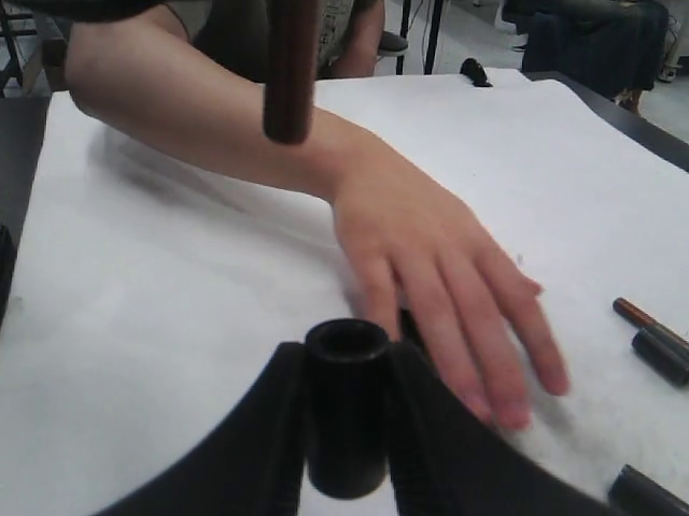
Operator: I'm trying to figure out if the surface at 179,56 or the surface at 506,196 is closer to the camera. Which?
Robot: the surface at 179,56
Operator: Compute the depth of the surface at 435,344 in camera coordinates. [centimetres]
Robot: 27.8 centimeters
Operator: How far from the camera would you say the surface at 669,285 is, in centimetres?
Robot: 38.6 centimeters
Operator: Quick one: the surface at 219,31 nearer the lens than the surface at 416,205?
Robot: nope
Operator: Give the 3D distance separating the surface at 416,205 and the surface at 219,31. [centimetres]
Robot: 41.9 centimeters
